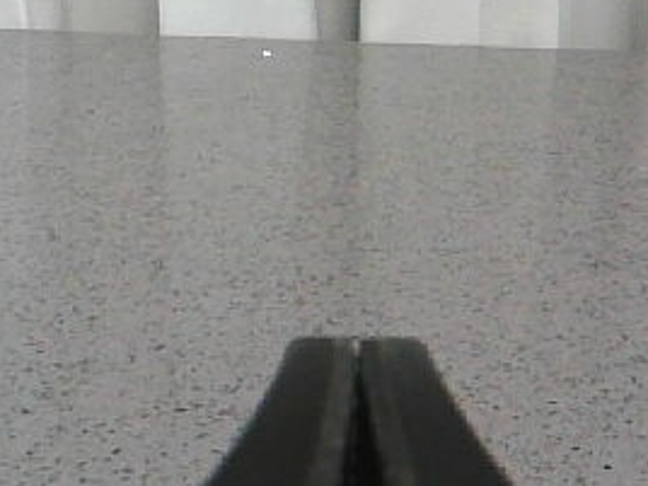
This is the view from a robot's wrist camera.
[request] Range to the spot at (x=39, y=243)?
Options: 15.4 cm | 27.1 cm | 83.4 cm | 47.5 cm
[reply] 47.5 cm
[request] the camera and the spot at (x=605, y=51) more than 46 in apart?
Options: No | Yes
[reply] No
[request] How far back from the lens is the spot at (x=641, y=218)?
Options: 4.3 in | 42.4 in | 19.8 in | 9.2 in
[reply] 19.8 in
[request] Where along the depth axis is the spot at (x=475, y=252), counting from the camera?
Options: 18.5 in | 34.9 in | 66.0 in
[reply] 18.5 in
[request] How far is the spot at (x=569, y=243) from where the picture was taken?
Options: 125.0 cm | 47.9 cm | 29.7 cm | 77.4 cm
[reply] 47.9 cm
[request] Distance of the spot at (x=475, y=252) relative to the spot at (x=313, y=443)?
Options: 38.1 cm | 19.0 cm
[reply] 38.1 cm
